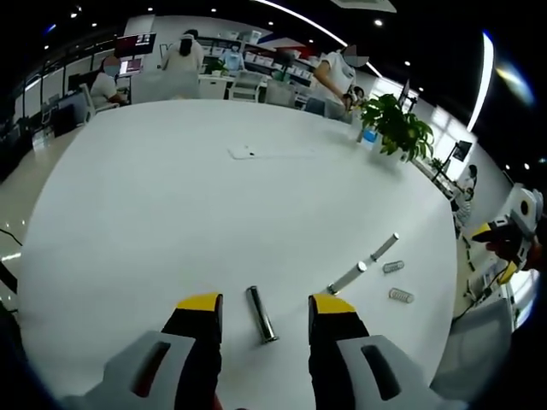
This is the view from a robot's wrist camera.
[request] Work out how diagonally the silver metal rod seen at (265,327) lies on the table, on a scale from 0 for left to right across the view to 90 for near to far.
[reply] 66 deg
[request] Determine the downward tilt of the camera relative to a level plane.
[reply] 39 deg
